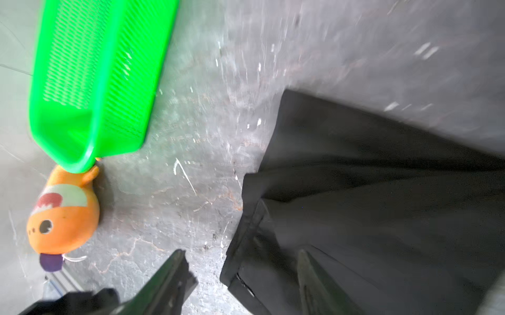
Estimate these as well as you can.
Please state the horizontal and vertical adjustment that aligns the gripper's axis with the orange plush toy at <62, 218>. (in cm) Left: 32 cm and down: 14 cm.
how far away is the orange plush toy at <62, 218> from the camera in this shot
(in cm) 31 cm.
